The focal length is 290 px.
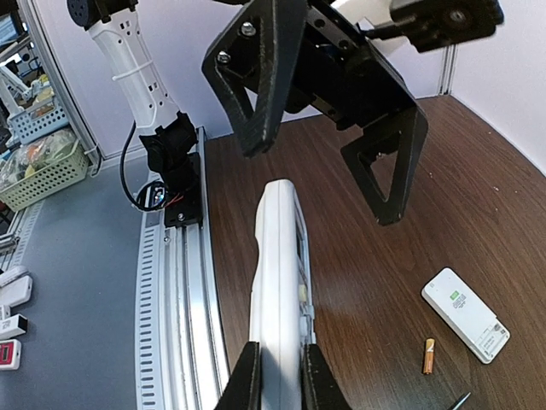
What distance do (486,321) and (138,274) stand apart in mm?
502

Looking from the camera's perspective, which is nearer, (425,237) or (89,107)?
(425,237)

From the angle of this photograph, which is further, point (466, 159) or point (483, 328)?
point (466, 159)

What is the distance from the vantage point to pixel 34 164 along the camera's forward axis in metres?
0.521

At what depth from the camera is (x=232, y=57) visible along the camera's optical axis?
132 millimetres

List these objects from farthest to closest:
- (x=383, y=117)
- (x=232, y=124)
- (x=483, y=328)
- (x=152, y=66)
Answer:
(x=152, y=66), (x=483, y=328), (x=383, y=117), (x=232, y=124)

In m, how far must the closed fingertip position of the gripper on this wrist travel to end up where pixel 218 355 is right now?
0.273

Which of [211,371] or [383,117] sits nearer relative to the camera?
[383,117]

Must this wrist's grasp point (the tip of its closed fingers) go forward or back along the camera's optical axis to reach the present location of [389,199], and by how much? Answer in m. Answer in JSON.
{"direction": "forward", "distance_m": 0.067}

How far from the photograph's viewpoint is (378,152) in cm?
18.9

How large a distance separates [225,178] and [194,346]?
0.318 meters

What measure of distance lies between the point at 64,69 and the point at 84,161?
0.238m

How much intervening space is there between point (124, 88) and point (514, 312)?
0.647 m

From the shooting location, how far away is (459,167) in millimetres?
492

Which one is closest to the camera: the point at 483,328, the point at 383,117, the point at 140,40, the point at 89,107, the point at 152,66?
the point at 383,117

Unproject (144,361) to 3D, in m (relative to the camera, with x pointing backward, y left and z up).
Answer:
(-0.314, 0.174, -0.208)

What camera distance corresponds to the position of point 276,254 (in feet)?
0.365

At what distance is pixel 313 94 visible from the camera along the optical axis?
0.582 feet

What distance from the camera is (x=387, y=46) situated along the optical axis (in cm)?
15.4

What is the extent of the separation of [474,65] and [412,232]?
0.569m

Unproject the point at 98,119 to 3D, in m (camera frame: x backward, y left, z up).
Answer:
(-0.597, 0.438, 0.206)

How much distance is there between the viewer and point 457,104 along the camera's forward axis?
0.660 meters

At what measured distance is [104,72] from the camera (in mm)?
527

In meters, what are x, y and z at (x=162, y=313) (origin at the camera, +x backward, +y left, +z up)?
(-0.363, 0.160, -0.153)

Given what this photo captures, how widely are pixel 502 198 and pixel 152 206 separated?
661mm

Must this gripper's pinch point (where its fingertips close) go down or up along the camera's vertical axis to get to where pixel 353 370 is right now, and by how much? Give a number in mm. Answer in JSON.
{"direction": "down", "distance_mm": 138}

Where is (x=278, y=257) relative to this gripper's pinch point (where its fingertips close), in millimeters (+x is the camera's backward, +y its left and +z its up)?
(-18, 1, 34)
